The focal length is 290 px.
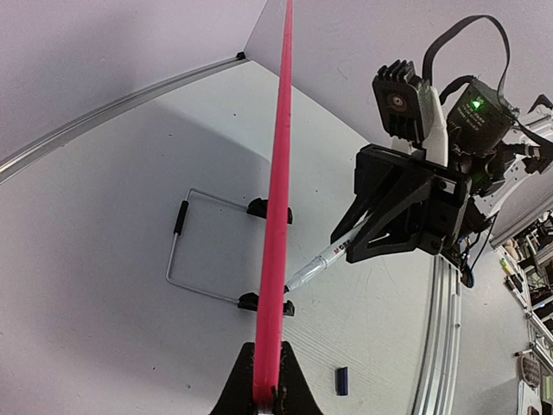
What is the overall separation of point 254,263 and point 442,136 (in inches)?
11.93

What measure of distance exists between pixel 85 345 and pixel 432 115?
39.3 cm

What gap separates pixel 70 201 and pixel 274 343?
0.397m

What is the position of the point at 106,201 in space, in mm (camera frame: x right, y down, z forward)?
(-228, -1, 371)

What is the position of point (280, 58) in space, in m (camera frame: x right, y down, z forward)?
(0.035, -0.438, 0.825)

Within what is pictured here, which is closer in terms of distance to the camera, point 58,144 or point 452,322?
point 58,144

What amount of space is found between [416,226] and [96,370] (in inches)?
13.49

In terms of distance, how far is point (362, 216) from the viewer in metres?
0.214

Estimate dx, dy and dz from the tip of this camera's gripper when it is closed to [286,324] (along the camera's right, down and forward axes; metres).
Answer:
(0.023, 0.113, 0.280)

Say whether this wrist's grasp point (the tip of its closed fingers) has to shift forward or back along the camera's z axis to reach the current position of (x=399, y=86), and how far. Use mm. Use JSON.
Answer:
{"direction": "forward", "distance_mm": 70}

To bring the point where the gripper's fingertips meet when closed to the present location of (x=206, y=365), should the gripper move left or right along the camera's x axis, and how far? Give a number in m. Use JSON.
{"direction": "left", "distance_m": 0.073}

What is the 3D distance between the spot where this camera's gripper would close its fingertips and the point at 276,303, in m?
0.040

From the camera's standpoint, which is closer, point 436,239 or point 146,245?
point 436,239

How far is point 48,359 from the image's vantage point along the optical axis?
224mm

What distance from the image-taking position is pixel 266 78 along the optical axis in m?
0.794

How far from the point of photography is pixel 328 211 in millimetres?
548

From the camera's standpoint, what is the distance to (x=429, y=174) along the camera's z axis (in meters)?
0.195

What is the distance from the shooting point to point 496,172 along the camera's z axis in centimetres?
26.1

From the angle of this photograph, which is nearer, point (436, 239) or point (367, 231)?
point (367, 231)

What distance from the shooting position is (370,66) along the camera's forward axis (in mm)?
720

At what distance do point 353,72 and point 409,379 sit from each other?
0.751 meters

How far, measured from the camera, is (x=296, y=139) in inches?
25.64

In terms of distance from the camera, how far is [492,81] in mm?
573

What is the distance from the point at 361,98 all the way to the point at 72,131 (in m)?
0.728

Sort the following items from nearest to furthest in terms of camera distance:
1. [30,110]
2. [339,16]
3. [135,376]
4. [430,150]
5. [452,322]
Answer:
[430,150] → [135,376] → [30,110] → [452,322] → [339,16]

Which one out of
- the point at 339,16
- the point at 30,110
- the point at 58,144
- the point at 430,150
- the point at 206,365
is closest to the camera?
the point at 430,150

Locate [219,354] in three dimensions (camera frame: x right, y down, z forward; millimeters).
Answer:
(-59, 180, 315)
